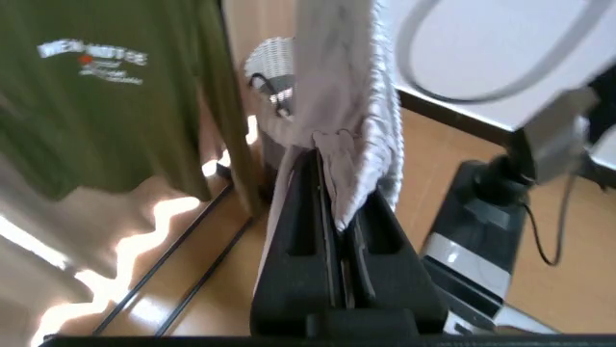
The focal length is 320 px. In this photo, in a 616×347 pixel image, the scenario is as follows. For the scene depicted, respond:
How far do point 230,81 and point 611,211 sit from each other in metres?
1.666

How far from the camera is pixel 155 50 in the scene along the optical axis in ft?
1.533

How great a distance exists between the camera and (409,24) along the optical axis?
140.8 cm

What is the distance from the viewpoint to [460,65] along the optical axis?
140.5 cm

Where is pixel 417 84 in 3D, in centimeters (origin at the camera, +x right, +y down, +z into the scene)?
(57.0, -44.6, 158.9)

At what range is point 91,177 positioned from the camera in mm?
672

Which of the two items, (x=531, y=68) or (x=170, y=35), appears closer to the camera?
(x=170, y=35)

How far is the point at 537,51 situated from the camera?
3.977ft

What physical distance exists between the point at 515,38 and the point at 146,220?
1.515 metres

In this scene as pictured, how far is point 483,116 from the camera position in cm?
150.5

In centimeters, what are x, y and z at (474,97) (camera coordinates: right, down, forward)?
(80.3, -35.1, 147.4)

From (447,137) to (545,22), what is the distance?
1.772 ft

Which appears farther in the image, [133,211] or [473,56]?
[473,56]

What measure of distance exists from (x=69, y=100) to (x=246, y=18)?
0.686 m

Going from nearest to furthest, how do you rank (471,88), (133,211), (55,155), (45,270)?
(55,155) < (45,270) < (133,211) < (471,88)

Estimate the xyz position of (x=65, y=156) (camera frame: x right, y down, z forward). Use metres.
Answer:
(-0.478, -0.031, 0.626)

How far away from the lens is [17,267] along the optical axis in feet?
2.336

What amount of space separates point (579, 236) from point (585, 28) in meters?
0.787

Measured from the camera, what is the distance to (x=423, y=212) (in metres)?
1.199

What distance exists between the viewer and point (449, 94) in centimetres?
152.7

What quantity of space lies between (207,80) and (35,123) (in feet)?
1.072

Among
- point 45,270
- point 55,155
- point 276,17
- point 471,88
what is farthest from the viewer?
point 471,88

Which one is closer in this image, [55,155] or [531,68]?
[55,155]
